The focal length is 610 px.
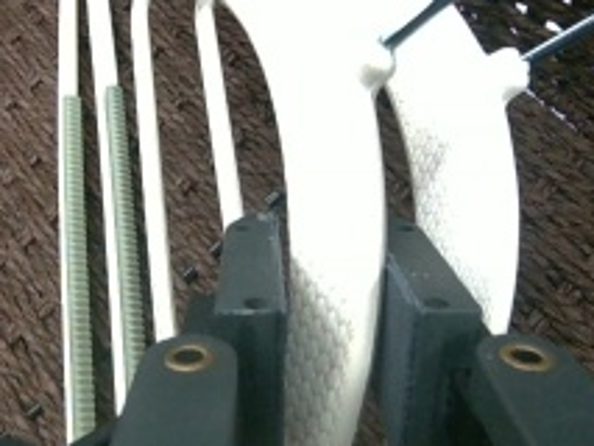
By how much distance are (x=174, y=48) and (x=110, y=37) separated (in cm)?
2.5

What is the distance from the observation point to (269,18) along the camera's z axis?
0.092 m

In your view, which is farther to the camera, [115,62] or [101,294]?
[115,62]

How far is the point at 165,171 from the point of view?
0.201 metres

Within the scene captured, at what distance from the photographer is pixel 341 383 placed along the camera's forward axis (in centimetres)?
8.7

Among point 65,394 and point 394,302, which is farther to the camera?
point 65,394

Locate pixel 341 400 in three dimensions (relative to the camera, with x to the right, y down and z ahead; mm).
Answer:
(6, 25, 87)

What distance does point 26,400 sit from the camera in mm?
179

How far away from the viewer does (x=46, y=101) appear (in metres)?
0.216

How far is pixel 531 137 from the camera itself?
0.200 m

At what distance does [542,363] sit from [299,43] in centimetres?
5.4

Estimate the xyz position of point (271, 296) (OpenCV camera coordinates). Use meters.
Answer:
(-0.003, 0.010, 0.079)

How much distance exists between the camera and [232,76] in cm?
20.9

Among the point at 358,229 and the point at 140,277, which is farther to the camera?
the point at 140,277

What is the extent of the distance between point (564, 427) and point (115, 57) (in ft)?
0.654

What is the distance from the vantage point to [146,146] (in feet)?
0.669

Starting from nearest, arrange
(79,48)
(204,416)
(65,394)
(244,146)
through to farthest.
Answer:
(204,416), (65,394), (244,146), (79,48)

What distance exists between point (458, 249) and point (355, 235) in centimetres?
1.9

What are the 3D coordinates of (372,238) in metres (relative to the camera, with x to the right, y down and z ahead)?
(0.011, 0.002, 0.088)

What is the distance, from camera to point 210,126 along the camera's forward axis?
20.3cm

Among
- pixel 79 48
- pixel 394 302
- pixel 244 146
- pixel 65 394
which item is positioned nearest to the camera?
pixel 394 302

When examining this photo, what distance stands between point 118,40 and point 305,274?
0.542 feet

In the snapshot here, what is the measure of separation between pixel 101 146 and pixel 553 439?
0.178 metres
